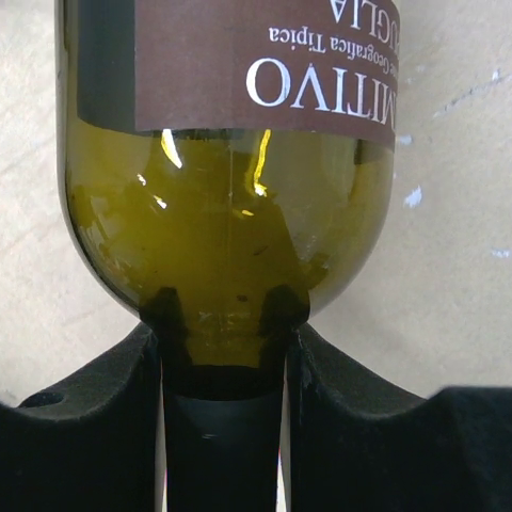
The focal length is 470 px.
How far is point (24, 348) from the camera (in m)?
0.232
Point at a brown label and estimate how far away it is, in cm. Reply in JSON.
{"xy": [282, 64], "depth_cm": 9.2}
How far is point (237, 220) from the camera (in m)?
0.097
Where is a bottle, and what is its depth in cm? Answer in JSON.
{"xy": [228, 95], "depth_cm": 9.1}
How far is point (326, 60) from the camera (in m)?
0.095
